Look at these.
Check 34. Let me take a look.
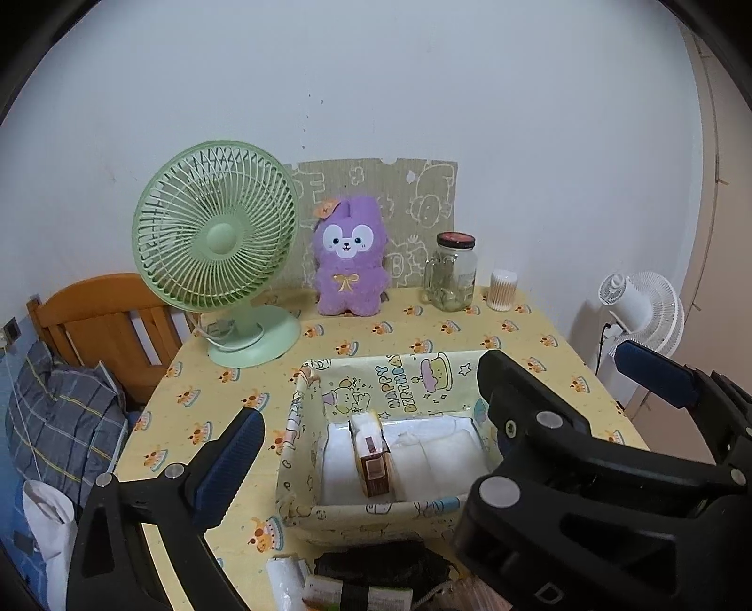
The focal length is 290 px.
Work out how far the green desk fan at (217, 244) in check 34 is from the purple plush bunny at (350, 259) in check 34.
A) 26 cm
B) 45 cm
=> A) 26 cm
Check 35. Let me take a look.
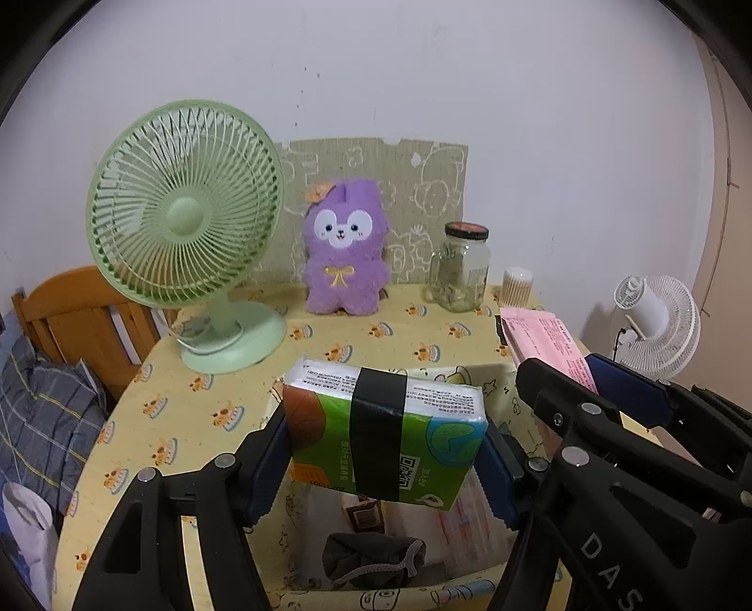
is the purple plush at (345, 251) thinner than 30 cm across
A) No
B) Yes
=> B) Yes
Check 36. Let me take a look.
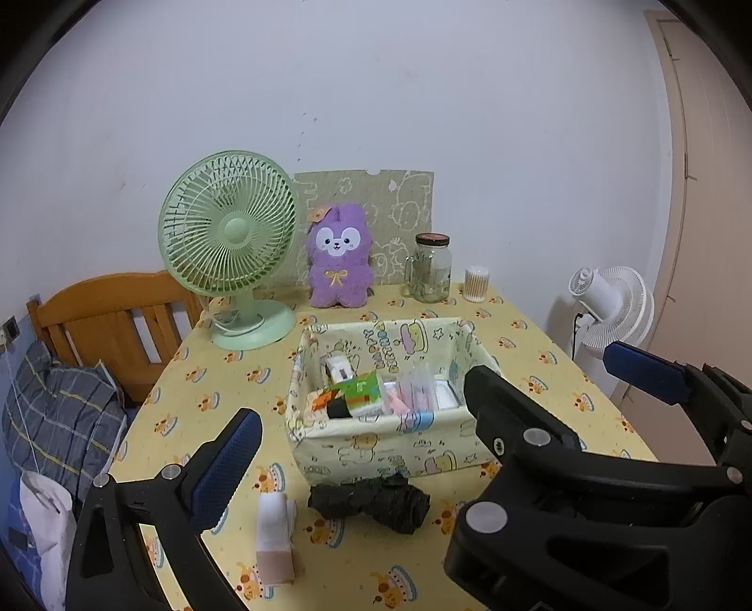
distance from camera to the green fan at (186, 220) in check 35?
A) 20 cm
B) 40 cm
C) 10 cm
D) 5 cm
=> A) 20 cm
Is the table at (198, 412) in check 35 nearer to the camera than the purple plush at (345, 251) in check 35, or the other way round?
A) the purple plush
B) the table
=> B) the table
